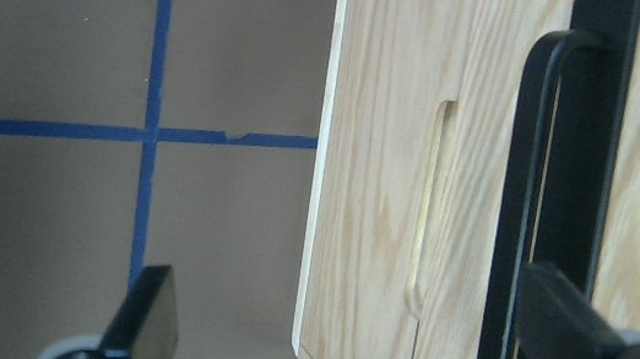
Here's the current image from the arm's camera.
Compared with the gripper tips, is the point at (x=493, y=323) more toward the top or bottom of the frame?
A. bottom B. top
A

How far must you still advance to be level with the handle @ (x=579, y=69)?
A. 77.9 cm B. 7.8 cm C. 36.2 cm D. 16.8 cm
B

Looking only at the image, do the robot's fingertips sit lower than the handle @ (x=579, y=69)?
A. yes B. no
A

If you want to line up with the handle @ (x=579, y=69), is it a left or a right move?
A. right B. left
A

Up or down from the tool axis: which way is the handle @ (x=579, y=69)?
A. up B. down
A

